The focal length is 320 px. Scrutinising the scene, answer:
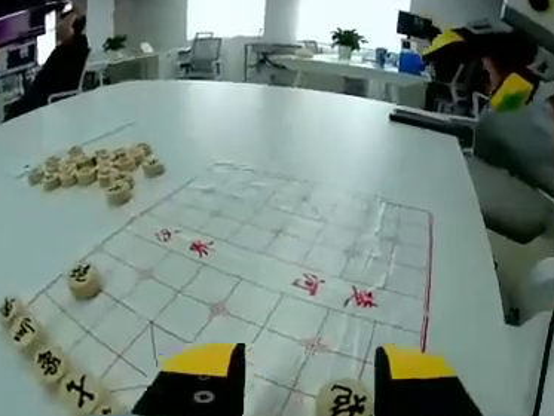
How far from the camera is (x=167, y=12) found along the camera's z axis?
4947 millimetres

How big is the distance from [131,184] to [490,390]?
0.361 meters

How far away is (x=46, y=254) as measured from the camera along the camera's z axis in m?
0.213

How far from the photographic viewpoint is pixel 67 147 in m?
0.435

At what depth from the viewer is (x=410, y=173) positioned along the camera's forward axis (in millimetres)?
373

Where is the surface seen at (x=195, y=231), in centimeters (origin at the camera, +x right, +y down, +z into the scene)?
(-6.7, 1.9, 25.4)

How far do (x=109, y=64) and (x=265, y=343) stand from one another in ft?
13.597

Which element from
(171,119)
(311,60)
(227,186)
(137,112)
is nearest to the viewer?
(227,186)

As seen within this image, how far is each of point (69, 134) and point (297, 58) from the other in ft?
6.688

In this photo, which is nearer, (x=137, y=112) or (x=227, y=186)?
(x=227, y=186)

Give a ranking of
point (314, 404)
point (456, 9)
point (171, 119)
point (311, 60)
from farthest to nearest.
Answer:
point (456, 9), point (311, 60), point (171, 119), point (314, 404)

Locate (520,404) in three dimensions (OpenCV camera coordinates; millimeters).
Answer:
(180, 151, 148)

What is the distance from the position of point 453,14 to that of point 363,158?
4575mm

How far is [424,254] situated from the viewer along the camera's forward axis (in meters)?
0.234

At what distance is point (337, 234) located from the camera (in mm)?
257

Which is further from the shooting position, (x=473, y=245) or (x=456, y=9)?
(x=456, y=9)

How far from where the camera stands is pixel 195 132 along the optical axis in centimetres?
47.8

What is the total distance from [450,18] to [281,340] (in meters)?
4.851

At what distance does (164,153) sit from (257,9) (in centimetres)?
510.0

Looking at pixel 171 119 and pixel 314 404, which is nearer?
pixel 314 404

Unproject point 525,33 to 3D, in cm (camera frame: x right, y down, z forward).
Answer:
(22.8, -16.4, 19.0)

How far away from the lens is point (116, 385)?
130 mm

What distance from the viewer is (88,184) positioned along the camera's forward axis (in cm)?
32.2
